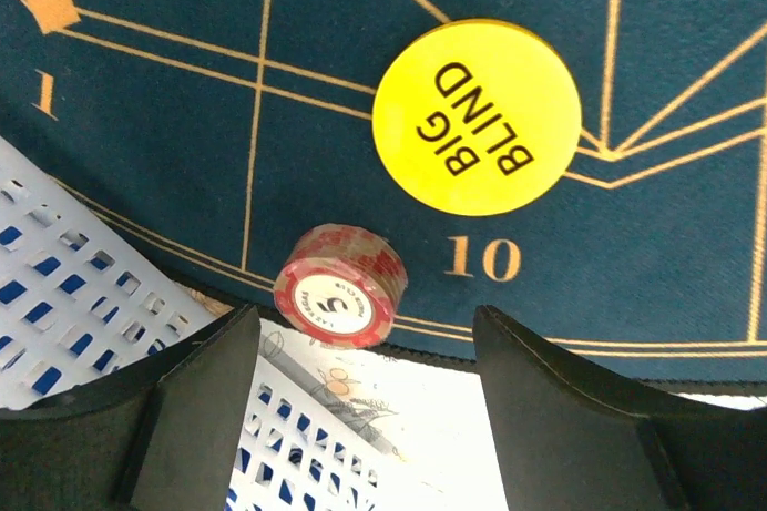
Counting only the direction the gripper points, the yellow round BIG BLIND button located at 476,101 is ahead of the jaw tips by 18 mm.
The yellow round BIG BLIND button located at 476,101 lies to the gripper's right.
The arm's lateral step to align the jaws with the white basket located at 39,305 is 107 mm to the left.
